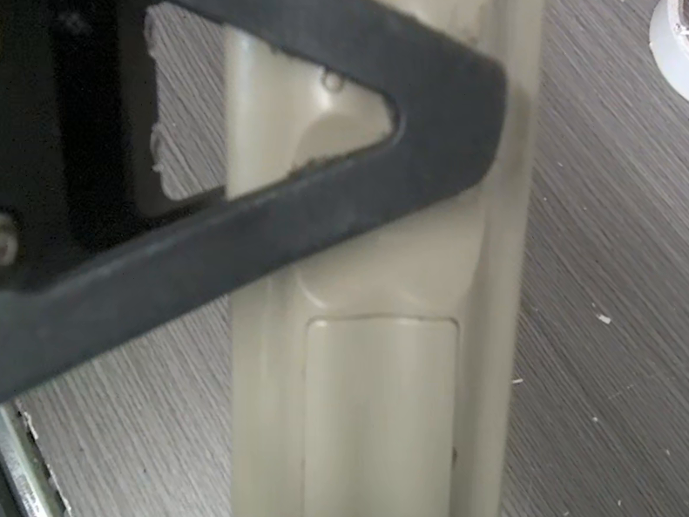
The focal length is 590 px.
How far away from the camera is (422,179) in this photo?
7.9 cm

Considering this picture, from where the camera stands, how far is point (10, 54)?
70 millimetres

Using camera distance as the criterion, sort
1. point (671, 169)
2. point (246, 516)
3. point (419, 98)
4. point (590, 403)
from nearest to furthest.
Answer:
point (419, 98), point (246, 516), point (590, 403), point (671, 169)

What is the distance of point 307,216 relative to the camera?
7.8 cm

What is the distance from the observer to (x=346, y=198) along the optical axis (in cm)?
7.8

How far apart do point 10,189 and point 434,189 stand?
52 millimetres

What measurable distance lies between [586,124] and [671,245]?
0.078 m

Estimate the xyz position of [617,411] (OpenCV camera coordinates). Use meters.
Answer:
(0.135, 0.071, 0.282)

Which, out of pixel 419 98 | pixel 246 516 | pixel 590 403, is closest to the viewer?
pixel 419 98

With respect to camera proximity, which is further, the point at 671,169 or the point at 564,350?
the point at 671,169

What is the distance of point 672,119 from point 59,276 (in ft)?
1.127

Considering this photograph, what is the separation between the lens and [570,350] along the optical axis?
0.290 metres

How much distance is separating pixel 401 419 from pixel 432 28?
0.178 ft

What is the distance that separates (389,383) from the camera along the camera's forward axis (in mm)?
90

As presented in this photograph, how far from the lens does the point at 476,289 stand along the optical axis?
89 mm

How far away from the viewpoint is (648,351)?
289 mm

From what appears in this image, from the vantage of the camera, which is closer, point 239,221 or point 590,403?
point 239,221

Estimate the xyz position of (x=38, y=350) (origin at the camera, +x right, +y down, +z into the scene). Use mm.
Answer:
(-36, 10, 73)

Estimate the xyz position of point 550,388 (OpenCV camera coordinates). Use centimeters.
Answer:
(10.3, 6.0, 28.6)

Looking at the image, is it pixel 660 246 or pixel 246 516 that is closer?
pixel 246 516

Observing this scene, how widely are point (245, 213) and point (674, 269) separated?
292 millimetres

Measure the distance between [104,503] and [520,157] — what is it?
262 mm

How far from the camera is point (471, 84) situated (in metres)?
0.075
